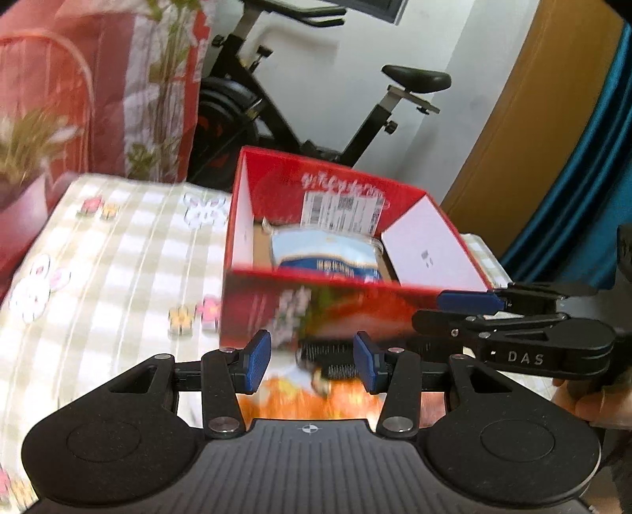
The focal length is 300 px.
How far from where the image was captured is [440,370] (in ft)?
0.295

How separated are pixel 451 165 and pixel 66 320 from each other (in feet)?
3.479

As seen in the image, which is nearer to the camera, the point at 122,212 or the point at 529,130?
the point at 122,212

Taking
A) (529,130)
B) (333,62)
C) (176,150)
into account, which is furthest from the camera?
(333,62)

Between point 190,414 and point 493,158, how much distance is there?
87.8 centimetres

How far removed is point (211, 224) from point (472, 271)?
1.247ft

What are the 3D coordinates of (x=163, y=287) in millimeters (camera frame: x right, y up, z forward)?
(-180, -25, 329)

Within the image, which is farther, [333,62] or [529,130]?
[333,62]

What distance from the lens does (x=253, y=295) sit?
0.241 metres

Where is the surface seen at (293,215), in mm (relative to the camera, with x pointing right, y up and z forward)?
(-27, 80, 450)

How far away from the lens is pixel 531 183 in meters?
0.687

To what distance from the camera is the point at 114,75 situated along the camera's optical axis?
0.394m

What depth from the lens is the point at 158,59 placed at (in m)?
0.508

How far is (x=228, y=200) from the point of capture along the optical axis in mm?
496

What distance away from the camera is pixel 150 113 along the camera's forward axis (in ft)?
1.969

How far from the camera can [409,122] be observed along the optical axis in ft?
3.877

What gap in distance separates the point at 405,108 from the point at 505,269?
80.6 centimetres

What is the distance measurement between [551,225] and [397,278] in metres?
0.737

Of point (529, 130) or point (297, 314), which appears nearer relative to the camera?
point (297, 314)

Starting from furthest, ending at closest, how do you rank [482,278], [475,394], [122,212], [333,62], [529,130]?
1. [333,62]
2. [529,130]
3. [122,212]
4. [482,278]
5. [475,394]

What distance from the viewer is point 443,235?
15.71 inches

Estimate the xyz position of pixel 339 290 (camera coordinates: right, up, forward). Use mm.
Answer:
(24, -20, 249)

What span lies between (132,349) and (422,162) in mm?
1193
